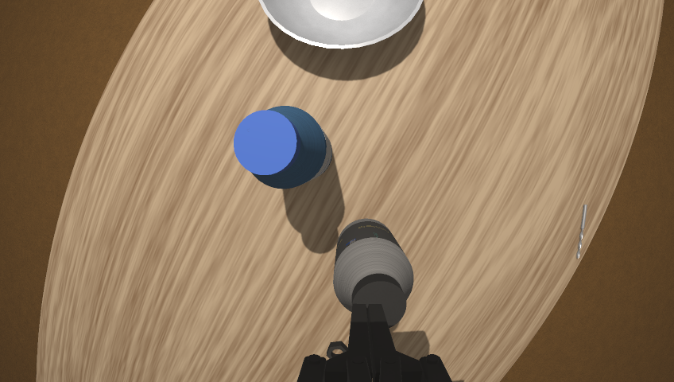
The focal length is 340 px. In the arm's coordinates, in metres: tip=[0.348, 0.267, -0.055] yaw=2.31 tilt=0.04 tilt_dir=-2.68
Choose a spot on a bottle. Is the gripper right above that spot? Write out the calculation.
Bottle: at (372, 269)
Spot straight below the gripper: (364, 300)
Error right in the picture: about 0.005 m
Error up in the picture: about 0.012 m
Picture right, in the arm's axes = (cos(yaw), sin(yaw)) = (cos(2.31), sin(2.31)) = (-0.674, 0.739)
Picture up, in the arm's axes = (-sin(yaw), cos(yaw)) = (-0.739, -0.674)
Move = error right * picture right + error up * picture up = 0.005 * (-0.674, 0.739) + 0.012 * (-0.739, -0.674) = (-0.012, -0.004) m
New position = tip + move = (0.348, 0.267) + (-0.012, -0.004) = (0.336, 0.263) m
Distance to move = sqrt((-0.012)^2 + (-0.004)^2) = 0.013 m
Lined up (within 0.02 m)? 0.013 < 0.02, so yes
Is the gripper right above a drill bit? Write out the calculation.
Drill bit: at (582, 229)
Spot straight below the gripper: (364, 300)
Error right in the picture: about 0.248 m
Error up in the picture: about 0.012 m
Picture right, in the arm's axes = (cos(yaw), sin(yaw)) = (cos(2.31), sin(2.31)) = (-0.674, 0.739)
Picture up, in the arm's axes = (-sin(yaw), cos(yaw)) = (-0.739, -0.674)
Move = error right * picture right + error up * picture up = 0.248 * (-0.674, 0.739) + 0.012 * (-0.739, -0.674) = (-0.176, 0.175) m
New position = tip + move = (0.348, 0.267) + (-0.176, 0.175) = (0.172, 0.442) m
Distance to move = sqrt((-0.176)^2 + 0.175^2) = 0.248 m
Lined up (within 0.02 m)? 0.248 >= 0.02, so no
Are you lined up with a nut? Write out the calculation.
Nut: at (335, 346)
Spot straight below the gripper: (364, 300)
Error right in the picture: about -0.017 m
Error up in the picture: about -0.105 m
Picture right, in the arm's axes = (cos(yaw), sin(yaw)) = (cos(2.31), sin(2.31)) = (-0.674, 0.739)
Picture up, in the arm's axes = (-sin(yaw), cos(yaw)) = (-0.739, -0.674)
Move = error right * picture right + error up * picture up = -0.017 * (-0.674, 0.739) + (-0.105) * (-0.739, -0.674) = (0.089, 0.058) m
New position = tip + move = (0.348, 0.267) + (0.089, 0.058) = (0.437, 0.325) m
Distance to move = sqrt(0.089^2 + 0.058^2) = 0.106 m
Lined up (within 0.02 m)? 0.106 >= 0.02, so no
